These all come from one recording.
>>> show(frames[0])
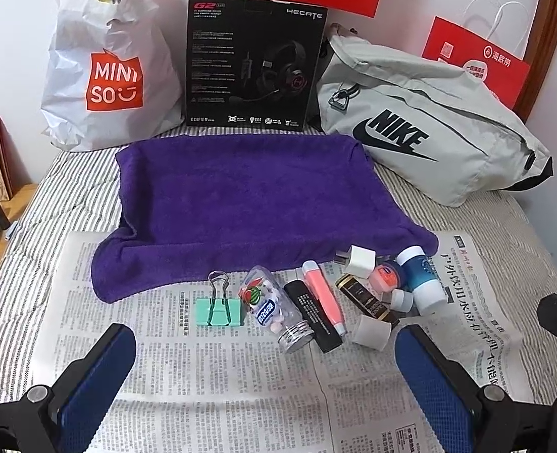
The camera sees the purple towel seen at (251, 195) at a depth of 40.0 centimeters.
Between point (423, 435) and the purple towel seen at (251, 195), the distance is 34.1 centimeters.
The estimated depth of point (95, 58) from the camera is 32.8 centimeters.
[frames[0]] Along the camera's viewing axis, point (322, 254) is 33.6 centimeters out.
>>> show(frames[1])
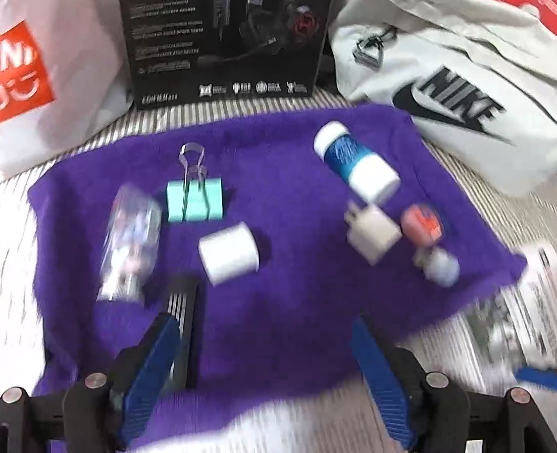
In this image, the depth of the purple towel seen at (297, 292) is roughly 20.5 centimeters.
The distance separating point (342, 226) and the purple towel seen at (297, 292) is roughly 6.8 centimeters.
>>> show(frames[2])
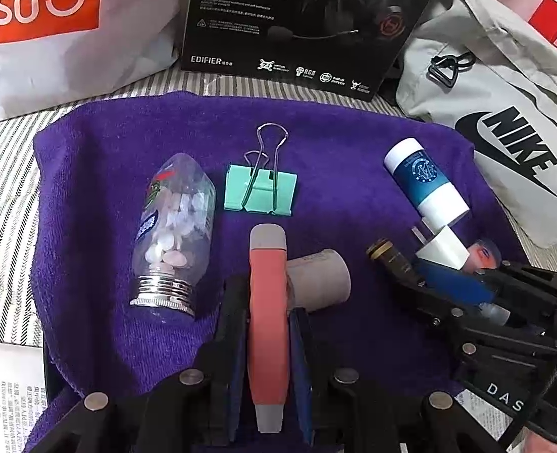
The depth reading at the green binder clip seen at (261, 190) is 18.4 centimeters.
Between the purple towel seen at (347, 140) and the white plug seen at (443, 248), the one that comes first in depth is the white plug.
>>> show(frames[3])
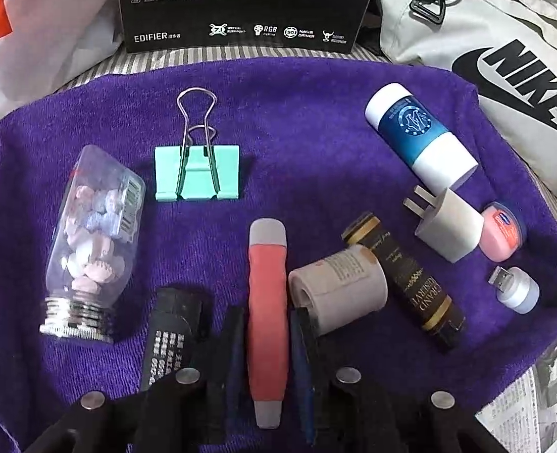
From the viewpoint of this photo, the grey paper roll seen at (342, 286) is 11.4 centimeters away.
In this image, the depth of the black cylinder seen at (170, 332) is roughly 10.7 centimeters.
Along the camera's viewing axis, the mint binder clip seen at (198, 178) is 14.4 centimeters out.
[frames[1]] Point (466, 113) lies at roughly 26.9 centimeters from the camera.
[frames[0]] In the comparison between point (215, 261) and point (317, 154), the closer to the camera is point (215, 261).
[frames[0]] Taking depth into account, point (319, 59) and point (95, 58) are 35.9 centimeters apart.
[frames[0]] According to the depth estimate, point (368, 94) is 46.7 centimeters from the camera.
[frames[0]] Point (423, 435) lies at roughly 21.2 centimeters from the camera.
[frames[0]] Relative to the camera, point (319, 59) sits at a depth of 47.6 centimeters.
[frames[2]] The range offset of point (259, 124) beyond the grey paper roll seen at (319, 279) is 6.1 centimeters.
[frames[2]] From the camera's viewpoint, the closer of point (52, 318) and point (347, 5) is point (52, 318).
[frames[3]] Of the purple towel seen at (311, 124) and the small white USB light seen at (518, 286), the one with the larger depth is the purple towel.
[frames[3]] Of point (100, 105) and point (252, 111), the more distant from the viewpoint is point (252, 111).
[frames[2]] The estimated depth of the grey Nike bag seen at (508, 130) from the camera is 24.7 centimeters.
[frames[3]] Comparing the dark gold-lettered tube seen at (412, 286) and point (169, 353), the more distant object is the dark gold-lettered tube seen at (412, 286).
